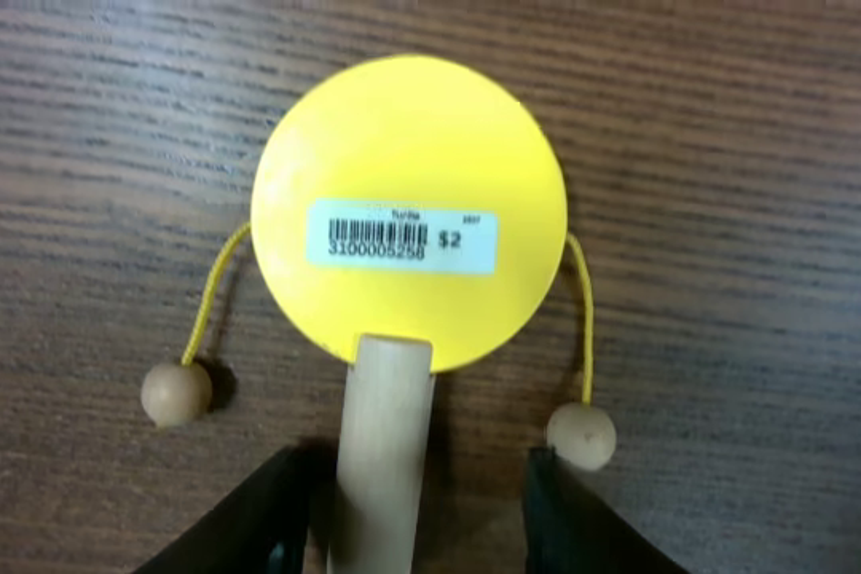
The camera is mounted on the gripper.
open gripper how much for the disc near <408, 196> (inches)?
That'd be about 2.0 inches.

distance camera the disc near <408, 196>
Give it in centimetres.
Estimated at 8.1 centimetres.

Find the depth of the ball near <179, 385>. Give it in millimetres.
About 89 millimetres.

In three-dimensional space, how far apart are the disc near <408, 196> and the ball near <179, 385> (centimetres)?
I get 5.1 centimetres.

